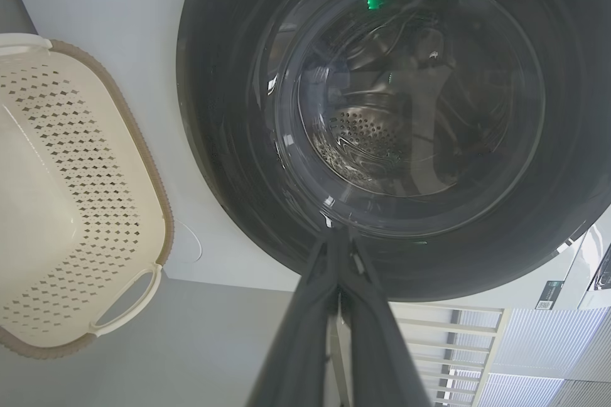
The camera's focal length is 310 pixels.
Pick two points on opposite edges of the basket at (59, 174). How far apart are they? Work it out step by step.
Physical span ≈ 29.5 cm
Endpoints: (59, 41), (59, 356)
Span in the image = 356 - 41 = 315 px
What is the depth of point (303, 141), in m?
0.378
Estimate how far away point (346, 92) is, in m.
0.351
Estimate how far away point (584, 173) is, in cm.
28.8
